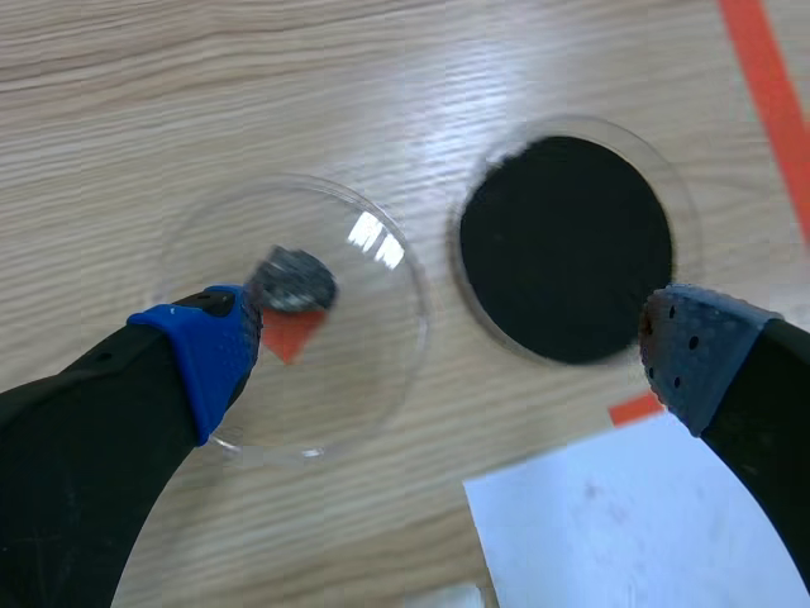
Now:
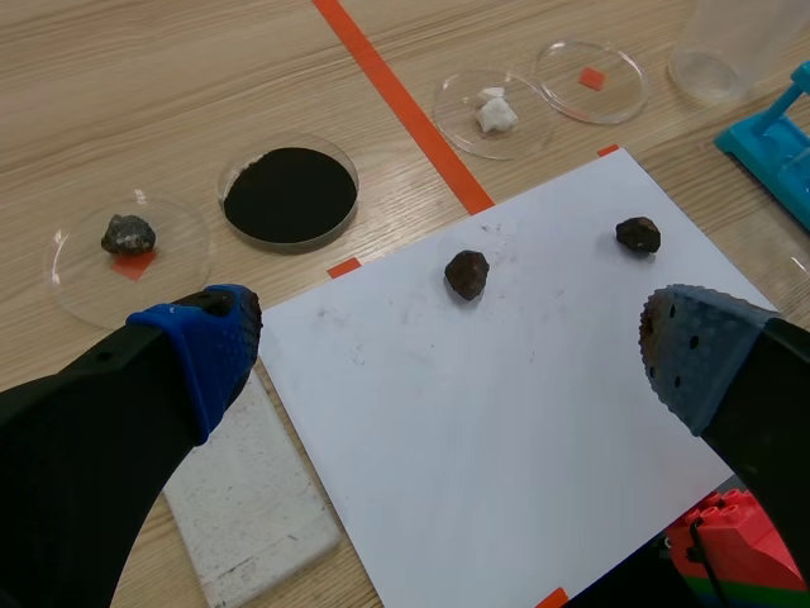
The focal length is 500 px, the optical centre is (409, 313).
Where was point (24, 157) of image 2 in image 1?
[98, 47]
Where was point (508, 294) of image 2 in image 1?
out of view
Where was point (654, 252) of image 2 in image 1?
out of view
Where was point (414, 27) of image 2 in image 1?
out of view
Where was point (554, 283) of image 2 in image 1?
out of view
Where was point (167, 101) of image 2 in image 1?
out of view
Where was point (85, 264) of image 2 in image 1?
hidden
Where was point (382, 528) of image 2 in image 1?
out of view
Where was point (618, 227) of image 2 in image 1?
out of view
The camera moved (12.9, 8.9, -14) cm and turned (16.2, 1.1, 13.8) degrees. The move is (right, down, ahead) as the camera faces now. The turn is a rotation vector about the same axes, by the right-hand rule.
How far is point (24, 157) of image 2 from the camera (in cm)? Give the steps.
In image 1: (98, 47)
Lens distortion: small
With the camera's turn undone = (98, 47) rotated by (-16.2, -1.1, -13.8) degrees = (76, 279)
Parallax in y = 279 − 157 = 122 px
Pixels from centre = 279 − 313 = -34 px
Depth = (focal length × move down − pixels from centre × move ahead) ÷ parallax = (500 × 8.9 − (-34) × (-14)) ÷ 122 = (4450 − 476) ÷ 122 = 3974 ÷ 122 = 32.6 cm
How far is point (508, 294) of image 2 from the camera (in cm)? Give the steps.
In image 1: out of view, so can't triangulate
Depth by eye ≈ 29.8 cm
